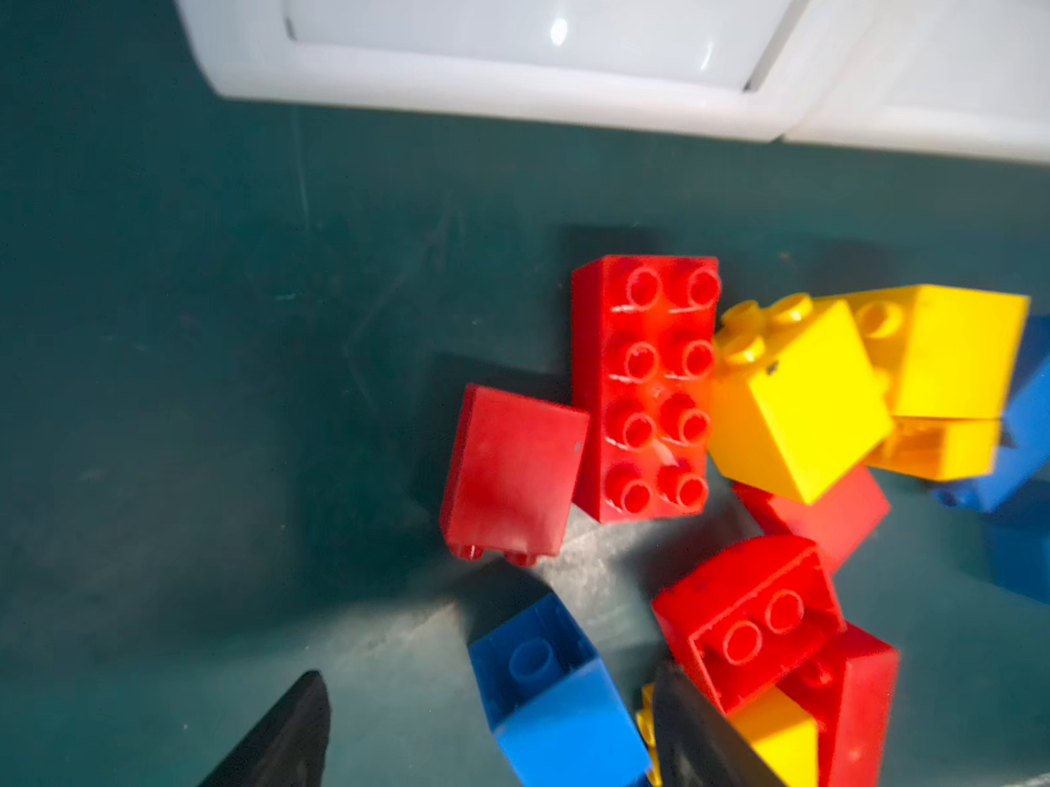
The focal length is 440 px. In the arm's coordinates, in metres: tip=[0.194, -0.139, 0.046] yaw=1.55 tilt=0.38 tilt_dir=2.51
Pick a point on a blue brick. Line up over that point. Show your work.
Blue brick: at (555, 694)
Spot straight below the gripper: (453, 585)
Gap right in the image: about 0.020 m
Gap up in the image: about -0.014 m
Image right, in the arm's axes = (cos(yaw), sin(yaw)) = (cos(1.55), sin(1.55)) = (0.021, 1.000)
Image up, in the arm's axes = (-sin(yaw), cos(yaw)) = (-1.000, 0.021)
Move = gap right * image right + gap up * image up = 0.020 * (0.021, 1.000) + (-0.014) * (-1.000, 0.021) = (0.014, 0.020) m
Target = tip + move = (0.194, -0.139) + (0.014, 0.020) = (0.208, -0.119) m
Distance to move = sqrt(0.014^2 + 0.020^2) = 0.024 m
Lined up to begin with (within 0.02 m)? 0.024 >= 0.02, so no
